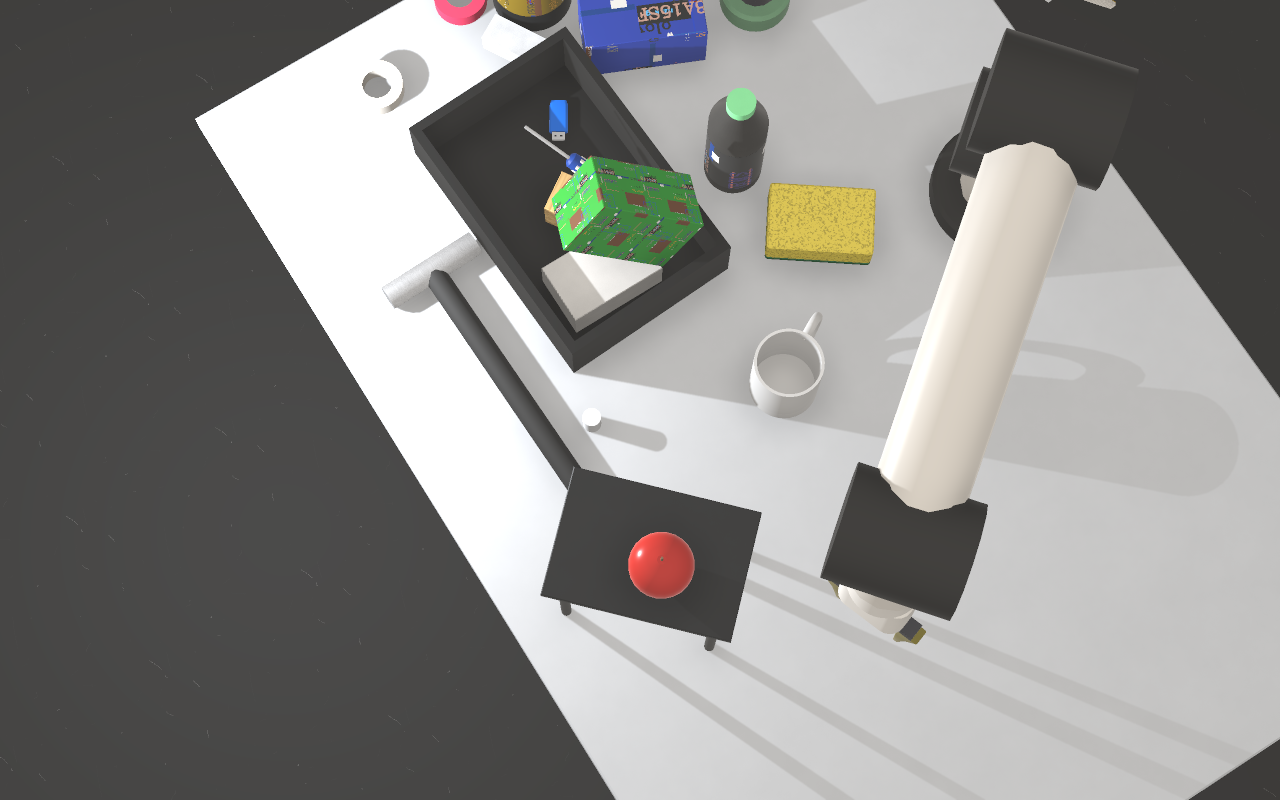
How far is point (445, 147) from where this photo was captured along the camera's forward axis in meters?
2.429

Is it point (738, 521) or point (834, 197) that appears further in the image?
point (834, 197)

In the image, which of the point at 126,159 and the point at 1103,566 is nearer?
the point at 1103,566

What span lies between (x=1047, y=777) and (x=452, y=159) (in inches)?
35.41

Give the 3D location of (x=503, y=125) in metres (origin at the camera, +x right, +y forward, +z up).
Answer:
(-0.148, 2.435, 0.297)

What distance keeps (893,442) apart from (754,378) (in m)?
0.386

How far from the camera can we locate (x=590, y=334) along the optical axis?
2.304m

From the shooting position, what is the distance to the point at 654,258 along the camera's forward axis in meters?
2.334

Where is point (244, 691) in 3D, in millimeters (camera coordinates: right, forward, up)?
(-540, 3074, -398)

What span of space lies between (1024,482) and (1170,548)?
0.537 ft

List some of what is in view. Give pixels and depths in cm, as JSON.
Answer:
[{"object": "sponge", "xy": [820, 223], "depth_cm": 237.2}, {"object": "box", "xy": [596, 285], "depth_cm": 234.3}]

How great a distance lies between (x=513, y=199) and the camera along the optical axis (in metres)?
2.415

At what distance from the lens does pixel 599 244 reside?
7.502 ft

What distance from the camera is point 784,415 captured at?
7.705ft

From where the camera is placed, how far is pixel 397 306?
237.4 centimetres

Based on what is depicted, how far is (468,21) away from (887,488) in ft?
2.722

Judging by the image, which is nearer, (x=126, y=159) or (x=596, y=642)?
(x=596, y=642)

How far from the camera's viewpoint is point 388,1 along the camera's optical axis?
3.324m
